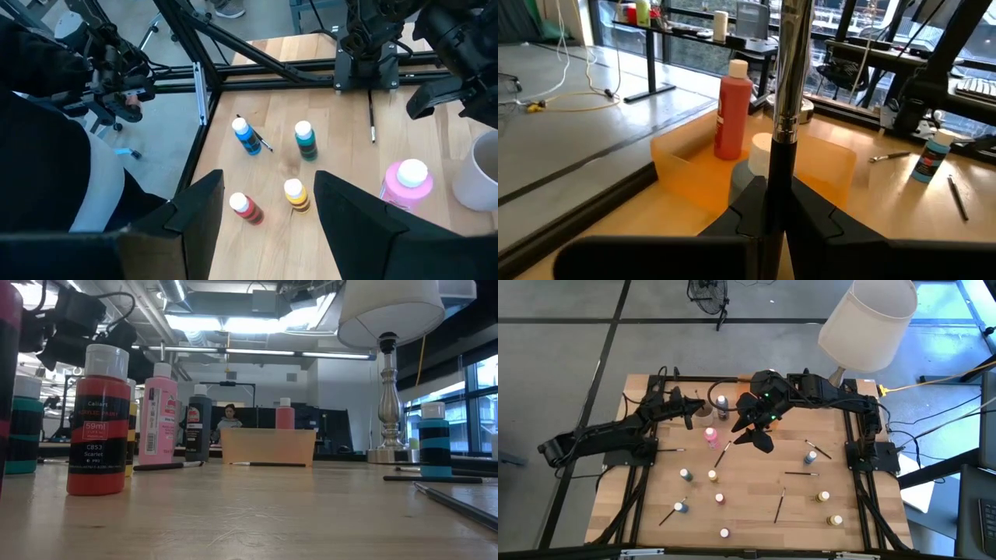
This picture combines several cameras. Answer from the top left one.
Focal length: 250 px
Please report the left/right offset of the pink squeeze bottle at <404, 182> from the gripper. Measure in cm. Tell me briefly. -> Estimate: 17.1 cm right.
Identify whether the end effector should move up or down in the wrist image to point at the pink squeeze bottle at <404, 182>. Tell me briefly. -> Needs to go down.
Is the pink squeeze bottle at <404, 182> beyond where the jaws end up after a 6 cm advance along their pointing direction? Return a boolean. -> True
